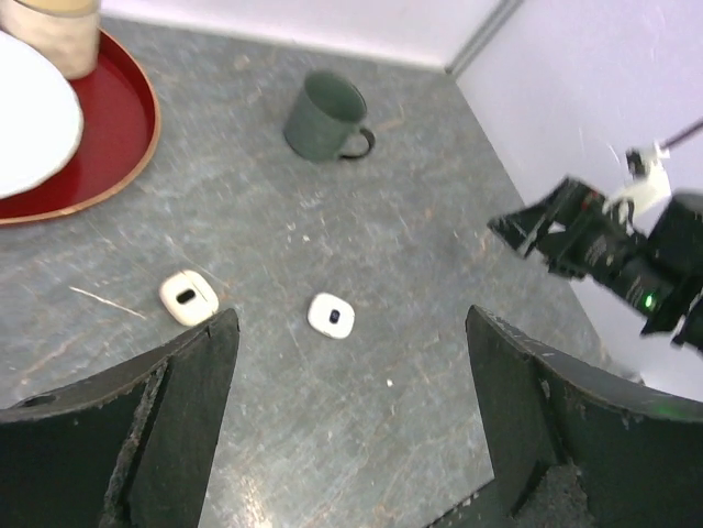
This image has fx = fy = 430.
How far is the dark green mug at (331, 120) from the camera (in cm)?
55.6
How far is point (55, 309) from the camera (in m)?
0.375
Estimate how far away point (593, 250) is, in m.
0.445
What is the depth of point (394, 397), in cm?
50.3
